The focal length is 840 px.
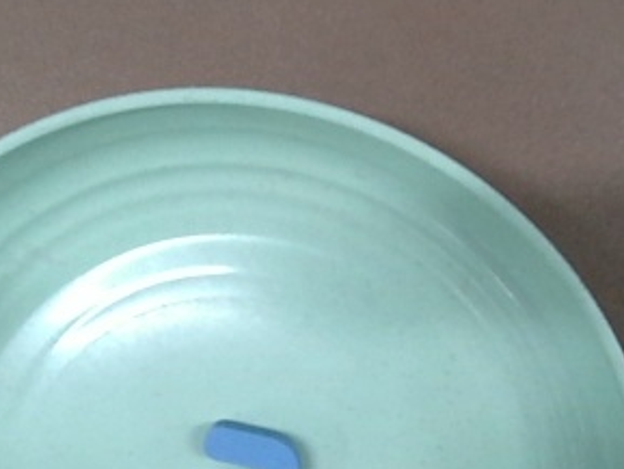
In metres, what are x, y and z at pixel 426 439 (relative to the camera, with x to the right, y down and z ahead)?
(0.028, 0.050, 0.200)

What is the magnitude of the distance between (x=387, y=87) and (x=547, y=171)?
0.043 metres

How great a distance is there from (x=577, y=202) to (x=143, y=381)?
0.114 meters

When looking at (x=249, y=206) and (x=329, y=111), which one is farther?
(x=249, y=206)

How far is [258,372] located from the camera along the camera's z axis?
20.3 cm

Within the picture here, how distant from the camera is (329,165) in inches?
7.51

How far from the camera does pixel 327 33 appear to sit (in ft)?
0.681

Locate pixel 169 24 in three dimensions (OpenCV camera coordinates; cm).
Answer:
(-3.4, -5.0, 21.0)

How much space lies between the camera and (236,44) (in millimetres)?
209

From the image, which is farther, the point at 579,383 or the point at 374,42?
the point at 374,42

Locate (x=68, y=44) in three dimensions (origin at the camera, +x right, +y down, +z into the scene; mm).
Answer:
(-59, -45, 212)

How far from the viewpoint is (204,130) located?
19.0cm

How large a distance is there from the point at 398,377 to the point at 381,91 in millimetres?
68

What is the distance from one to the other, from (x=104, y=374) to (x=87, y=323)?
0.044 feet

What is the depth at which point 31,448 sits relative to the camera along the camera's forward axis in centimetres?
20.7

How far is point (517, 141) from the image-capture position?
204mm

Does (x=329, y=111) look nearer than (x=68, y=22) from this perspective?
Yes

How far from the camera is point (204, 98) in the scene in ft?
0.594

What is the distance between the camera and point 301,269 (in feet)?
0.662

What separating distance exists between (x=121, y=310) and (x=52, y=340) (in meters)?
0.019

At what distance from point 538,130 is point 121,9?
0.342ft
